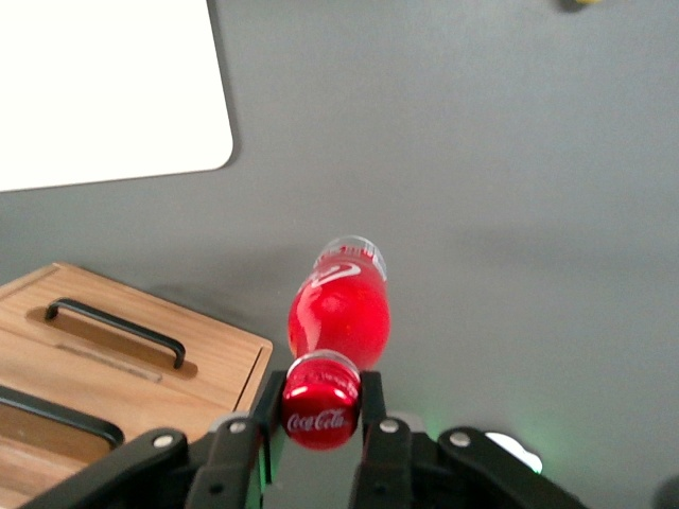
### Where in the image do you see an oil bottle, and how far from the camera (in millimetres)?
The camera can't see the oil bottle from here.

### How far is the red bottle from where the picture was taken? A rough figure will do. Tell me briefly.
The range from the camera to the red bottle is 188 millimeters.

